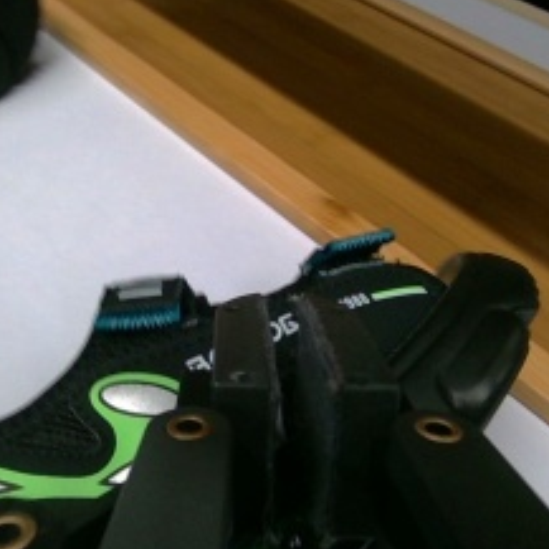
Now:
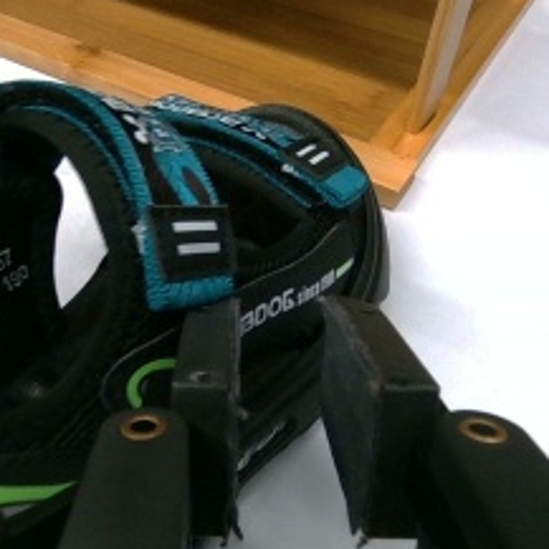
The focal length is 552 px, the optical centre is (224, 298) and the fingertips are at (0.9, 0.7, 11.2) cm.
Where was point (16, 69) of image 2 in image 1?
[257, 204]
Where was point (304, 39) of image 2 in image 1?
out of view
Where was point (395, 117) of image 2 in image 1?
out of view
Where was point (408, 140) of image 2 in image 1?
out of view
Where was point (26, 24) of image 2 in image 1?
[267, 152]
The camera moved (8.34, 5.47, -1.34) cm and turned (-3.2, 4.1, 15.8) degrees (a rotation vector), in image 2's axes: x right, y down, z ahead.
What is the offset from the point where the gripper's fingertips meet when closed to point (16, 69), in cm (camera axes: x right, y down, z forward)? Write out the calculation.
In image 1: (257, 204)
Lens distortion: small
Without the rotation = (257, 204) rotated by (3.2, -4.1, -15.8) degrees = (187, 172)
Shift in x = 187 - 16 = 171 px
Pixels from centre = 187 - 224 = -37 px
Depth = (focal length * move right - pixels from centre * move ahead) / shift = (552 * 8.34 - (-37) * (-1.34)) / 171 = (4603.68 - 49.58) / 171 = 4554.1 / 171 = 26.6 cm
Right of the camera = (x - centre x) * depth / focal length = (16 - 224) * 26.6 / 552 = -10.0 cm
Down from the camera = (y - centre y) * depth / focal length = (69 - 298) * 26.6 / 552 = -11.0 cm
From the fingertips = (right, down, depth) - fingertips = (-10.0, -11.0, 26.6) - (0.9, 0.7, 11.2) = (-10.9, -11.7, 15.4) cm
Between the fingers? no
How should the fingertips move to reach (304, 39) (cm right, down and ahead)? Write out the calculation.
In image 1: out of view, so can't triangulate
Estimated depth ~ 26.8 cm
Right of the camera = (x - centre x) * depth / focal length = (304 - 224) * 26.8 / 552 = 3.9 cm
Down from the camera = (y - centre y) * depth / focal length = (39 - 298) * 26.8 / 552 = -12.6 cm
From the fingertips = (right, down, depth) - fingertips = (3.9, -12.6, 26.8) - (0.9, 0.7, 11.2) = (3.0, -13.3, 15.6) cm
Between the fingers? no
